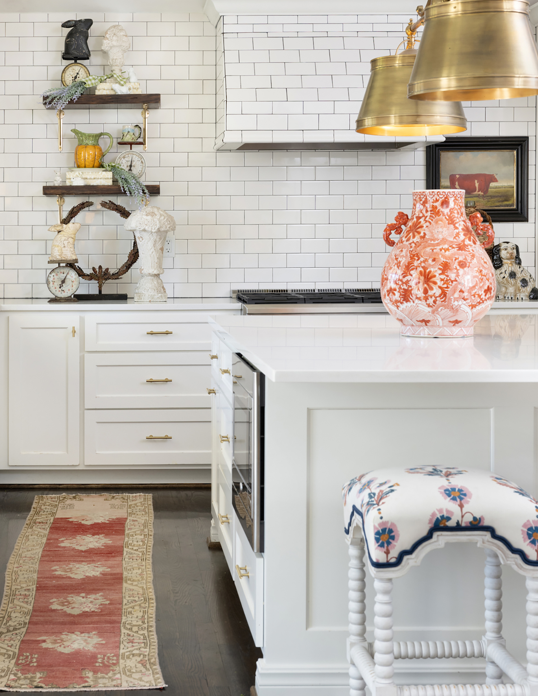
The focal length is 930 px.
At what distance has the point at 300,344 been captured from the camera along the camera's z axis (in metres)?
2.72

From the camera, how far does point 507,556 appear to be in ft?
7.01

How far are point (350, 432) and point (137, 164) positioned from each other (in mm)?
3081

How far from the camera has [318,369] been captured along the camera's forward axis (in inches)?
87.6

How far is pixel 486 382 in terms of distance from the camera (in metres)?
2.38

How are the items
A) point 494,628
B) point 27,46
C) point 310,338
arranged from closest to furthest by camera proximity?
point 494,628
point 310,338
point 27,46

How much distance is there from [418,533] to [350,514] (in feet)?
0.74

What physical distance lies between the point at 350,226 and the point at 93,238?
1.48m

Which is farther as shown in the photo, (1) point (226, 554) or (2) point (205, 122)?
(2) point (205, 122)

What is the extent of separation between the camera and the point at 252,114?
4.77 meters

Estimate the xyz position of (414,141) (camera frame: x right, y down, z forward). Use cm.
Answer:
(79, -113, 507)

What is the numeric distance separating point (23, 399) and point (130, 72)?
73.8 inches

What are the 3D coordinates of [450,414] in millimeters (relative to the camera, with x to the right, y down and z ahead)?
(485, 176, 2539)

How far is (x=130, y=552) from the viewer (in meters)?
3.81

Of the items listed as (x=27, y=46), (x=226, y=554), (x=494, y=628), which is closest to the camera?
(x=494, y=628)

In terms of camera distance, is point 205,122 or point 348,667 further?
point 205,122

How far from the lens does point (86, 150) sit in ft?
16.6

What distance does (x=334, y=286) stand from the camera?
538 centimetres

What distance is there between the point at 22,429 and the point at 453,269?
2698 mm

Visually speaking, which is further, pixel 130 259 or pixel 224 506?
pixel 130 259

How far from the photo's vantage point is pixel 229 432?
319 cm

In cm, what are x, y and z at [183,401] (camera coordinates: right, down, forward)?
(-44, 28, 483)

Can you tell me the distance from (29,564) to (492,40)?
8.43 ft
